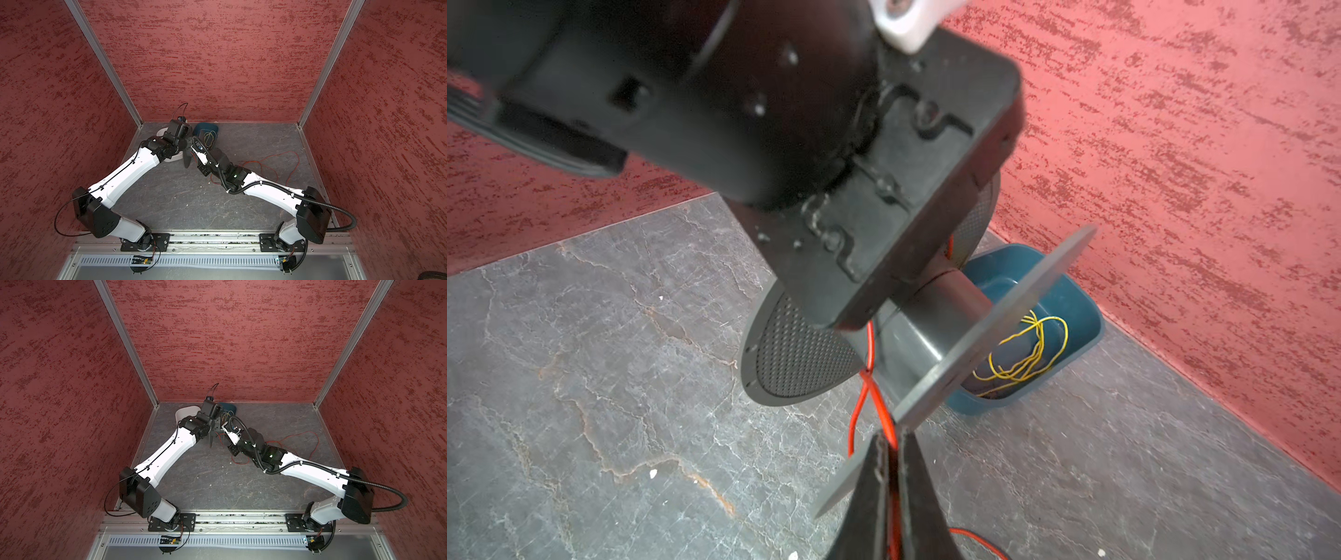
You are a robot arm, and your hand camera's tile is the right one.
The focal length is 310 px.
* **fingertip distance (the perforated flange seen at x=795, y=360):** 9.0 cm
